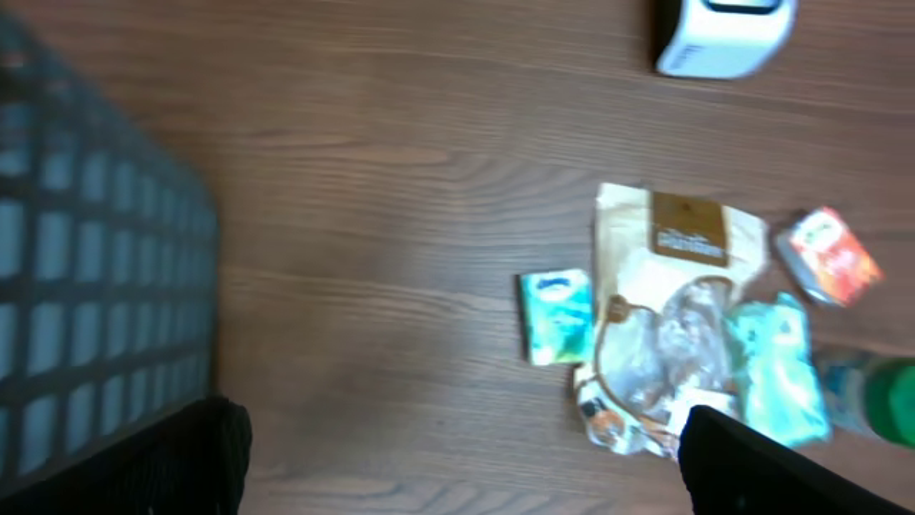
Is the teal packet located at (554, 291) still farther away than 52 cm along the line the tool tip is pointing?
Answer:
no
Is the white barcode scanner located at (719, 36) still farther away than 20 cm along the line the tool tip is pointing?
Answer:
yes
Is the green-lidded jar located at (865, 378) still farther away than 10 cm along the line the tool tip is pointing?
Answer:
yes
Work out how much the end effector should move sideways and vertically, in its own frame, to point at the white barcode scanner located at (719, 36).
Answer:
21.2 cm to the right / 7.0 cm up
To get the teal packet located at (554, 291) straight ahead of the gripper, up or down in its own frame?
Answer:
down
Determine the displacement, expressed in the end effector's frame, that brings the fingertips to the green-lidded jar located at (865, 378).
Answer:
31.6 cm to the right / 16.8 cm down / 21.0 cm forward
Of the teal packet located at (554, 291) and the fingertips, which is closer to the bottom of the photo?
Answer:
the fingertips
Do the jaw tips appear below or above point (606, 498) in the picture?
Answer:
above
